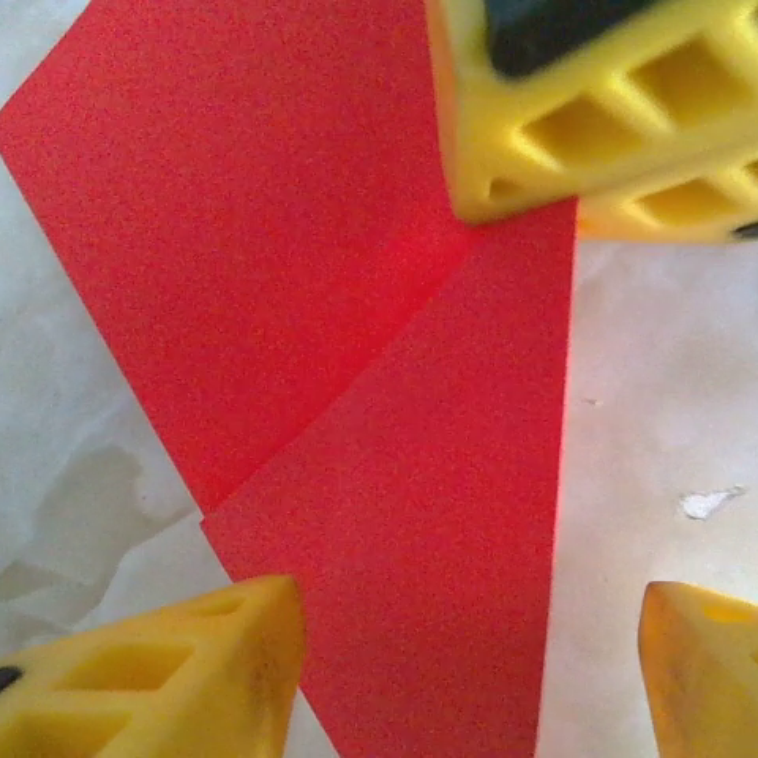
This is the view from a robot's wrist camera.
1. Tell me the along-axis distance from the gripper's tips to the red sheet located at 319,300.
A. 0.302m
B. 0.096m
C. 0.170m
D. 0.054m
D
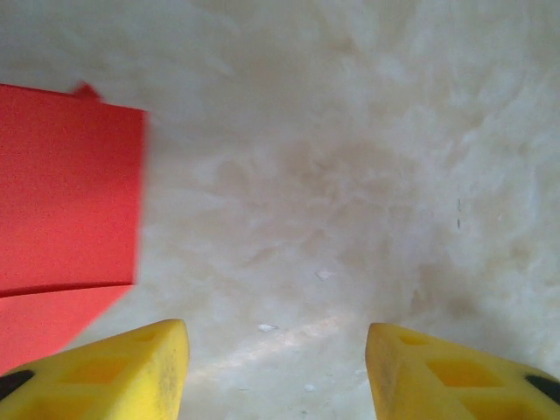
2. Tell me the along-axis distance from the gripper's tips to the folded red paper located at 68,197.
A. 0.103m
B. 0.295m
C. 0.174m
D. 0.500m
A
